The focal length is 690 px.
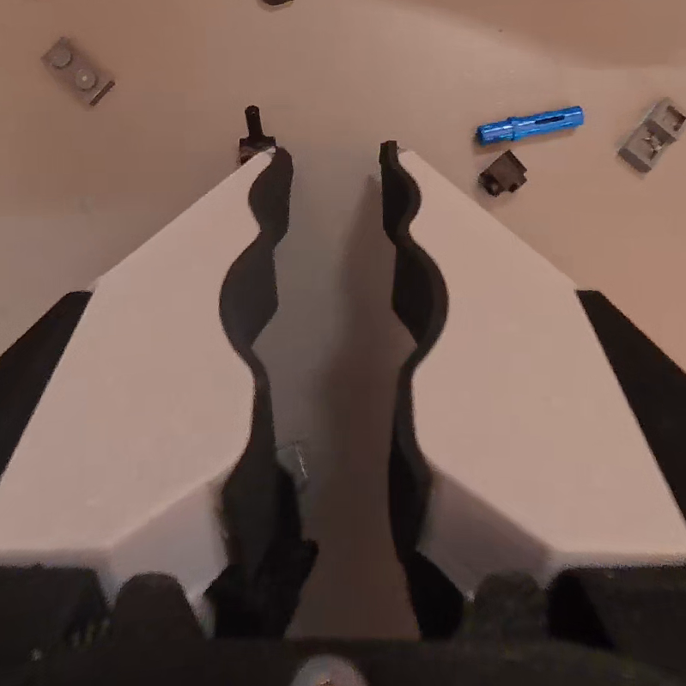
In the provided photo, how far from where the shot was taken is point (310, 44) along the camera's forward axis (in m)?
0.155

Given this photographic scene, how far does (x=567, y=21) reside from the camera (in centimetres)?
15.4

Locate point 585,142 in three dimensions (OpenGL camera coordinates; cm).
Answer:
(5.7, 4.8, -15.7)

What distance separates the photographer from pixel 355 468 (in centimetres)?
16.5

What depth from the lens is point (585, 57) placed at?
0.509ft

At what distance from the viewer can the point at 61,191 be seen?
15.9 cm

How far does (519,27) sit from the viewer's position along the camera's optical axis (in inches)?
6.08

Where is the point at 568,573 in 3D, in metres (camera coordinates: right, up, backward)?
(0.020, -0.020, -0.067)

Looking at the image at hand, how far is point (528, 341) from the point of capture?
0.288ft

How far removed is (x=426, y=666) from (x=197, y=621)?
1.9cm

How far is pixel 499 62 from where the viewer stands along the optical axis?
0.155m

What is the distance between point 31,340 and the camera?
0.087m

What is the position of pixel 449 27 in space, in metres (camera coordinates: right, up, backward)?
(0.026, 0.076, -0.154)
